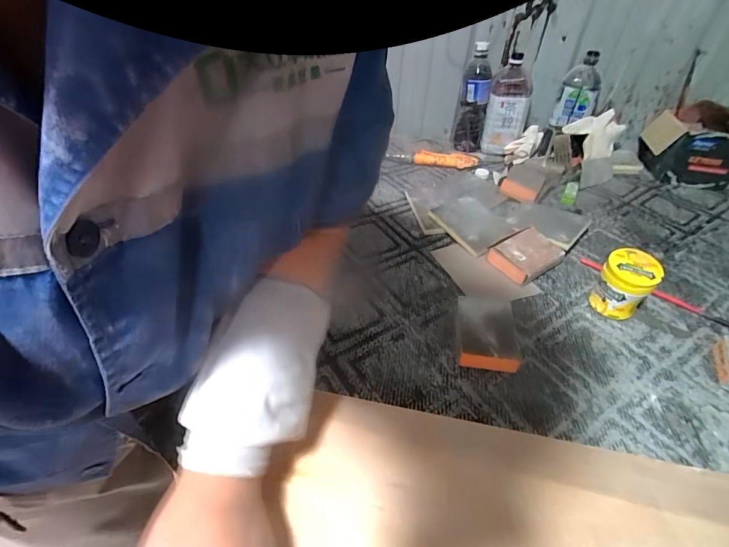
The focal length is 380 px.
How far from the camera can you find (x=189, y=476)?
0.271 meters

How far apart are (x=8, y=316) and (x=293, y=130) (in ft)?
0.529

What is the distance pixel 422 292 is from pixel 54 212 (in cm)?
46.2

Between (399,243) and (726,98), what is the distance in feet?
2.807

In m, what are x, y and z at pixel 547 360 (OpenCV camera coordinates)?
(0.230, 0.109, 0.480)

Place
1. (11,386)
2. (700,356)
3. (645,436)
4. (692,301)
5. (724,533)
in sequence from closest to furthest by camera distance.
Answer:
(11,386)
(724,533)
(645,436)
(700,356)
(692,301)

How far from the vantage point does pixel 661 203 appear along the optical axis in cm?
78.8

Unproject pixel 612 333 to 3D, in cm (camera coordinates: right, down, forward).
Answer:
(33.9, 8.1, 51.9)

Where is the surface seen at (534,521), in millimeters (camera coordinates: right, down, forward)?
(146, 212, 326)

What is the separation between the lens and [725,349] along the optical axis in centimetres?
48.5

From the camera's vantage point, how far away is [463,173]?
0.832 meters

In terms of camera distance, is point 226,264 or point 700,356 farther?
point 700,356

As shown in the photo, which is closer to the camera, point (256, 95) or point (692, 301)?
point (256, 95)

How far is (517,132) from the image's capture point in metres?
0.892

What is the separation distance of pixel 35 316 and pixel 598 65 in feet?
3.400

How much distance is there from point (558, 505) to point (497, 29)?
0.902m

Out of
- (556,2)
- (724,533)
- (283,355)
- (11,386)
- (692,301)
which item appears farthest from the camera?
(556,2)

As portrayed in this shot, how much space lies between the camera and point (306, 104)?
21.6cm

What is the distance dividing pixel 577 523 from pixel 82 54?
447 mm

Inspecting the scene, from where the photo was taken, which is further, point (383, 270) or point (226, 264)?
point (383, 270)

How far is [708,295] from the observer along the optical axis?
582 mm

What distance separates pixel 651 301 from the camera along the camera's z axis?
0.565 meters

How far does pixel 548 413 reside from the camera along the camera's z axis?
427 millimetres
